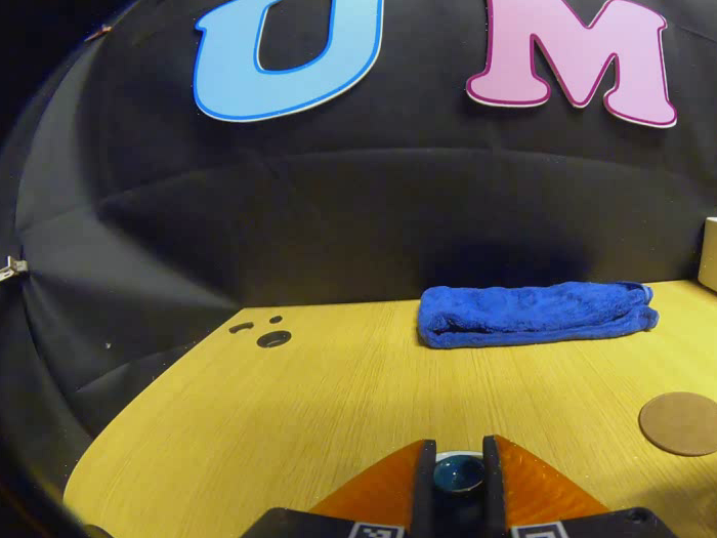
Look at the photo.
Input: How much distance separates the camera from the flat round brown coaster near (685, 423)? I need it in cm.
Output: It's roughly 14.1cm from the lens.
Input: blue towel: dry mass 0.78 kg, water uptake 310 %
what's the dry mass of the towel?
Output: 0.78 kg
Input: Say which is more distant from the camera: the point near (458, 476) or the spot at (348, 254).
Output: Probably the spot at (348, 254).
Input: Give me the range from the camera to the pale wood-grain table near (288, 409). I need it in cm.
Output: Maybe 32.0cm.
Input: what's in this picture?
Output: A gripper with orange fingers over a pale wood-grain table holding a folded blue towel and a flat brown disc, with big letters on a black backdrop behind.
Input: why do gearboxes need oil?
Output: Oil cuts friction and wear between the gear teeth and helps carry heat away.
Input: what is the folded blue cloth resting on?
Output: the wood-grain table
Input: Checking: how far is the spot at (396, 189) from the pale wood-grain table near (288, 409)? I need it in cm.
Output: About 35.6cm.
